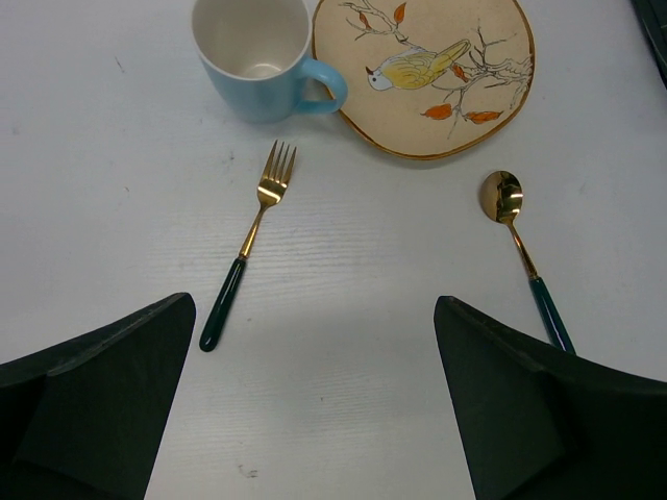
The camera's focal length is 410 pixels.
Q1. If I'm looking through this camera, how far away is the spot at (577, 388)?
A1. 6.6 centimeters

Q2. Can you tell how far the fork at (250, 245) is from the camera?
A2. 35.4 centimeters

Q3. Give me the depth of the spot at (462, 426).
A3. 12.1 centimeters

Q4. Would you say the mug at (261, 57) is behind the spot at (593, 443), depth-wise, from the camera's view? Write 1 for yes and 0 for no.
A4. 1

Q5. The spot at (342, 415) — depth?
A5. 34.9 centimeters

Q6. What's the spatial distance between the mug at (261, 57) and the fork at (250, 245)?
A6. 16.5 centimeters

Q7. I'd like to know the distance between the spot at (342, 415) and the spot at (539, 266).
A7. 22.2 centimeters

